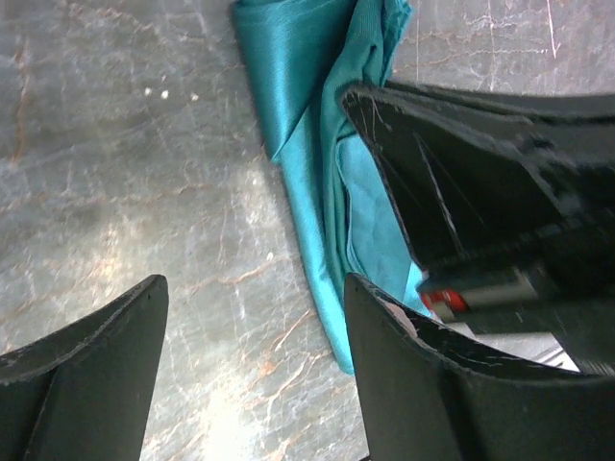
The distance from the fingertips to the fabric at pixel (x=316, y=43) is 11.4 cm.
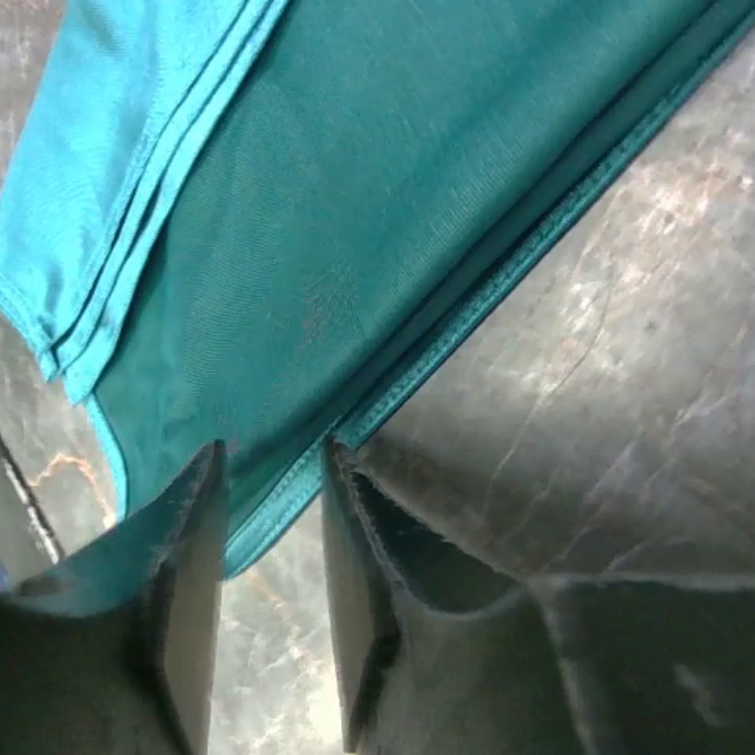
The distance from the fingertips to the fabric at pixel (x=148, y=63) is 11.7 cm.
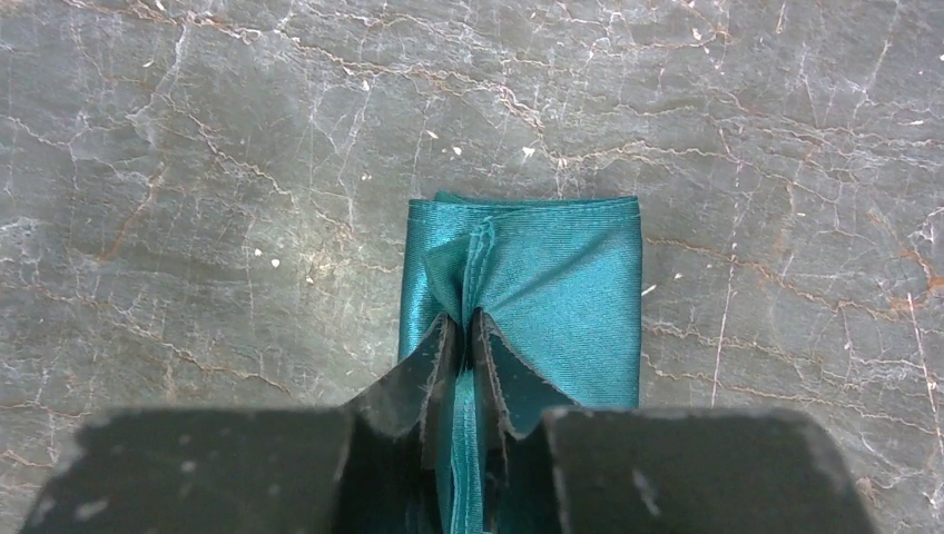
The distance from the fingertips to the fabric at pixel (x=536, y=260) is 4.2 cm.
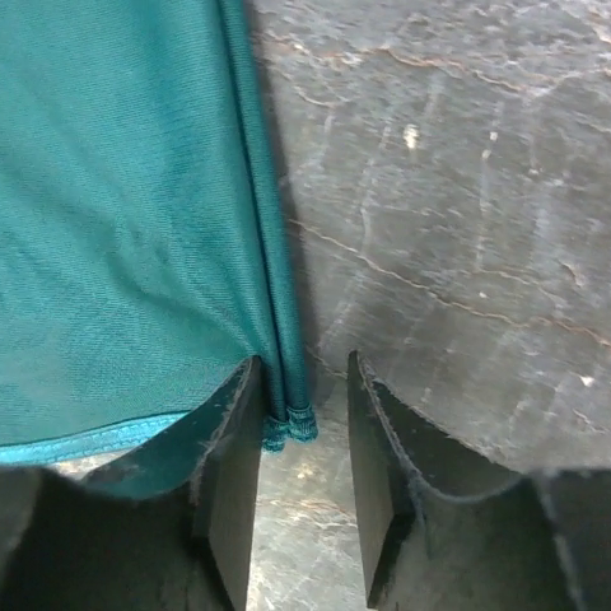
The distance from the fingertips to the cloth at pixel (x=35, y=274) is 8.1 cm.
